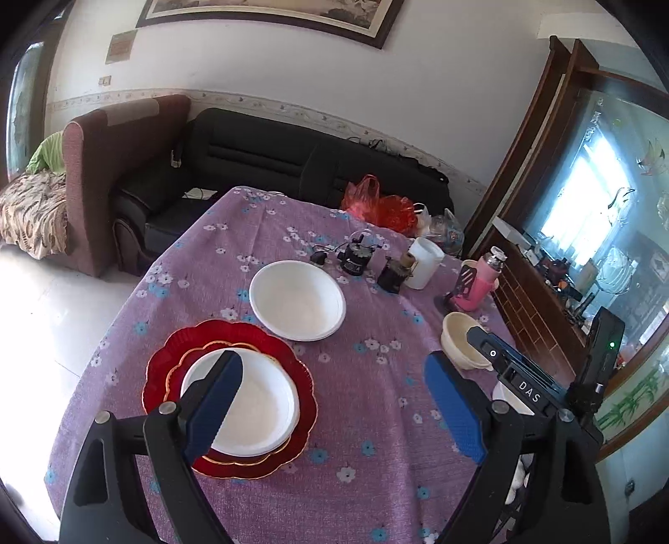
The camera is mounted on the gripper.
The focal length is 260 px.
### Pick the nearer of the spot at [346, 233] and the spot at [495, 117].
The spot at [346, 233]

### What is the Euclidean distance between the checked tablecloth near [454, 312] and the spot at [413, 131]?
Not in view

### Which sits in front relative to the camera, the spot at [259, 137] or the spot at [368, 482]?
The spot at [368, 482]

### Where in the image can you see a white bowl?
[298, 299]

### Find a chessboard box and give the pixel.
No chessboard box in view

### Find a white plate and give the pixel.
[259, 410]

